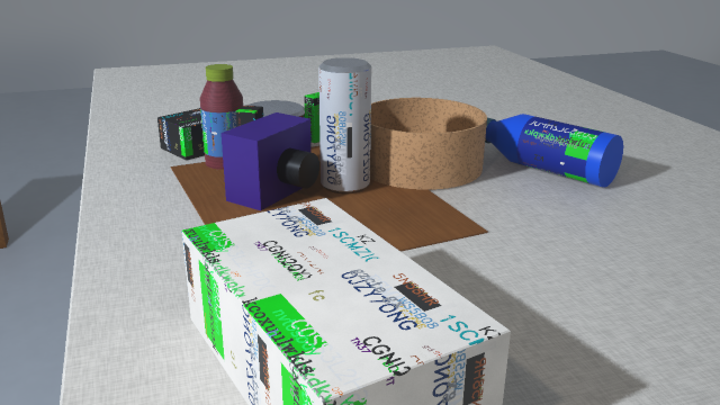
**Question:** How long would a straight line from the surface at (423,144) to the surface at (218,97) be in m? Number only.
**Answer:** 0.232

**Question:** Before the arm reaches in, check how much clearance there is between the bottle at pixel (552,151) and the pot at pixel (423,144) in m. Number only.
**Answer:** 0.012

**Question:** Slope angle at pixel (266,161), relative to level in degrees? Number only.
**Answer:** 90

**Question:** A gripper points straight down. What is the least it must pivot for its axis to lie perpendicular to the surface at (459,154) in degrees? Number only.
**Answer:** 90

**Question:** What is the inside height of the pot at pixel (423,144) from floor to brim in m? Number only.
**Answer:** 0.054

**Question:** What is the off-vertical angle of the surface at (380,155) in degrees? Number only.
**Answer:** 0

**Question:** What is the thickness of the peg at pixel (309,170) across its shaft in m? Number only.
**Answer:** 0.036

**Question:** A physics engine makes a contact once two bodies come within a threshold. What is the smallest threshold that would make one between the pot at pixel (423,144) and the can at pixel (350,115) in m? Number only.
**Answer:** 0.008

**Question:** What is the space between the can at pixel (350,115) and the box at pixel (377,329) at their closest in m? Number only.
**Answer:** 0.175

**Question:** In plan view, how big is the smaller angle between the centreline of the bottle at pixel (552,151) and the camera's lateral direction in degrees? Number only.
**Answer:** 43

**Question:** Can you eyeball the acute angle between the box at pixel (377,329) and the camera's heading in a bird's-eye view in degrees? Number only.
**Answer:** 31

